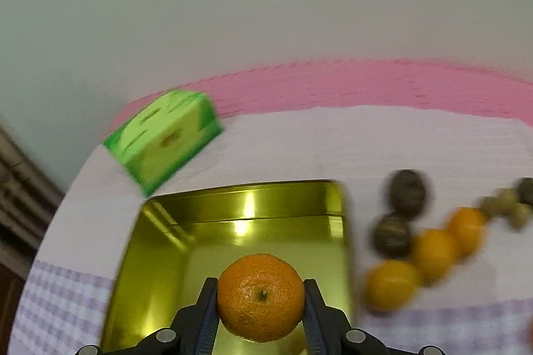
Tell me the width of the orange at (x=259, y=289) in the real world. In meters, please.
Maybe 0.035m.

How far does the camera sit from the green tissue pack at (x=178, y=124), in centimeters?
27.1cm or so.

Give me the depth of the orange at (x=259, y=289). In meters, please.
Estimated at 0.098m.

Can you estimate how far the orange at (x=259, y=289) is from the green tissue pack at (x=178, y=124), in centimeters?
Just about 23.5cm.

